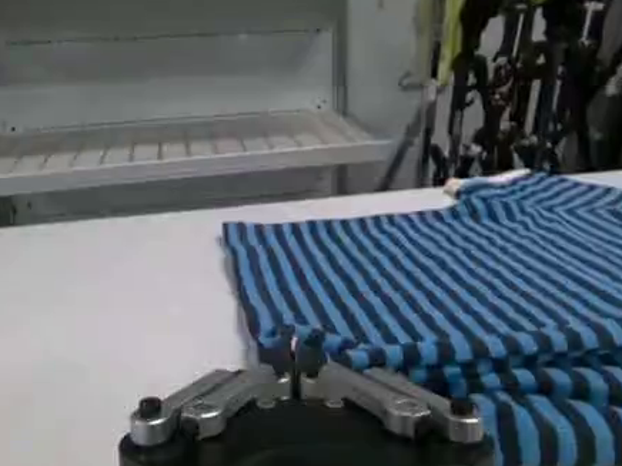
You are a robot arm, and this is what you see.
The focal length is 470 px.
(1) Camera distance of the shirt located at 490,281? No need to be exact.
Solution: 362 millimetres
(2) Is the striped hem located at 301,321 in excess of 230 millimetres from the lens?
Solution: yes
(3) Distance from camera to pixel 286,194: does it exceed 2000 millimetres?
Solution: no
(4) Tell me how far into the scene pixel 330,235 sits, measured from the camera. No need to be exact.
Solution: 432 millimetres
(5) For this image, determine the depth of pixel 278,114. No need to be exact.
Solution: 1266 millimetres
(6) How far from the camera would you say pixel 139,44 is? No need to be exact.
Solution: 1120 millimetres
